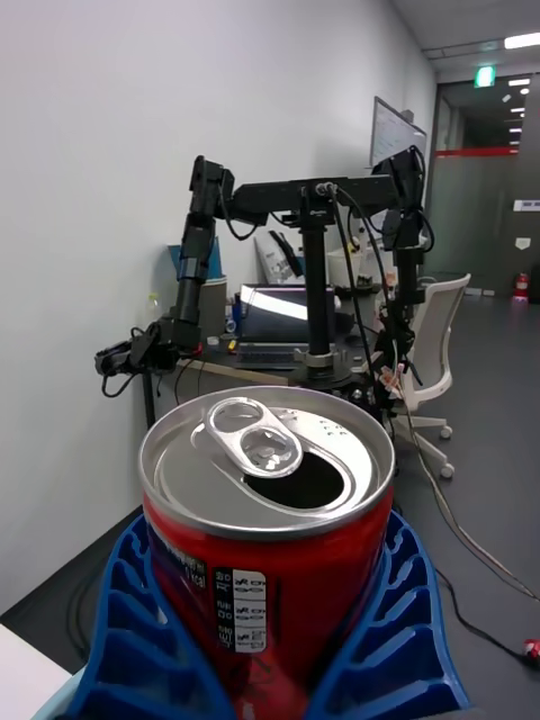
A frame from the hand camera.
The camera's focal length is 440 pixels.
Give me the depth of the surface at [452, 26].
It's about 4.37 meters away.

How far is the surface at [476, 408] from where the picture was taken?
I'd say 2.84 meters.

From the camera's point of view, how much farther is the surface at [515, 393] than the surface at [404, 198]?
My estimate is 2.43 meters.

Distance between the surface at [404, 198] and the surface at [474, 548] please
Somewhere around 1.55 meters.

